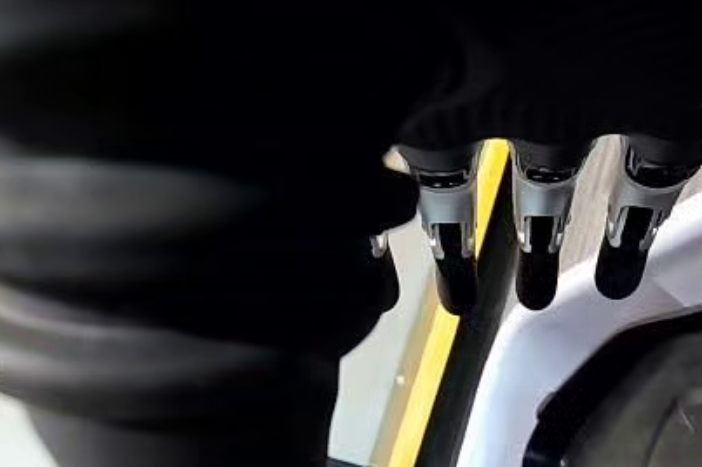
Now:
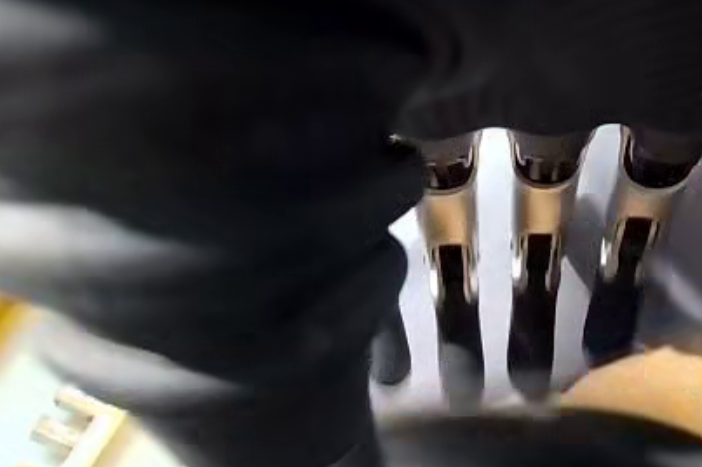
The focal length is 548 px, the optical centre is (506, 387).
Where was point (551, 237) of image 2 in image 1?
on the gripper
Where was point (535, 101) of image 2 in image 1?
on the gripper
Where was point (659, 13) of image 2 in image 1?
on the gripper
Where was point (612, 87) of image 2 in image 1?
on the gripper
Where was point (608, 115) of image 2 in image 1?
on the gripper
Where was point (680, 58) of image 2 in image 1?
on the gripper
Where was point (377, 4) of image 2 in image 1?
on the gripper
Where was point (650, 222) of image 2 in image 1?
on the gripper
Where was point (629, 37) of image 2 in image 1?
on the gripper
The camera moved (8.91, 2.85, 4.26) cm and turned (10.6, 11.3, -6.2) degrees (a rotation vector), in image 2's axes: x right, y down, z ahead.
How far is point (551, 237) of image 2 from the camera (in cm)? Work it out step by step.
In image 1: it moves with the camera, so can't triangulate
Depth by eye ~ 13.5 cm
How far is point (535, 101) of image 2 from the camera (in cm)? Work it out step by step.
In image 1: it moves with the camera, so can't triangulate
Depth by eye ~ 7.7 cm
